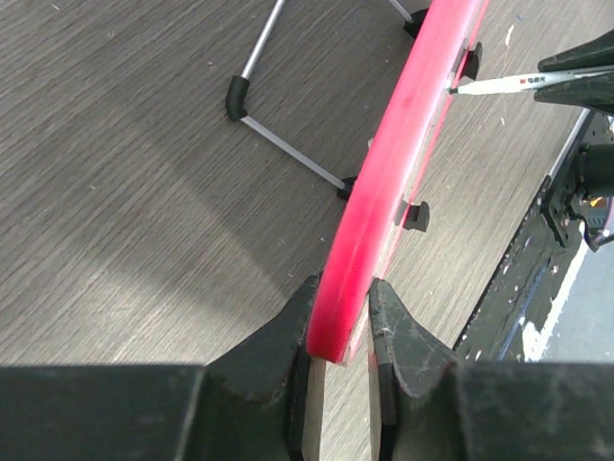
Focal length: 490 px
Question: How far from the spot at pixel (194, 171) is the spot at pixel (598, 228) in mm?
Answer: 515

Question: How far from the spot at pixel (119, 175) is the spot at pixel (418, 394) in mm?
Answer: 244

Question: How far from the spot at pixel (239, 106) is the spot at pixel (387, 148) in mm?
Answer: 203

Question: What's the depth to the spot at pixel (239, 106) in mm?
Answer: 291

